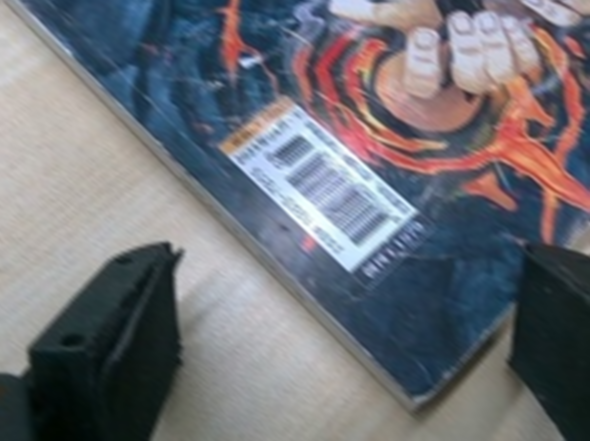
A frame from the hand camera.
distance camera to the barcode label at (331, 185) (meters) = 0.119
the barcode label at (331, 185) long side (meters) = 0.040
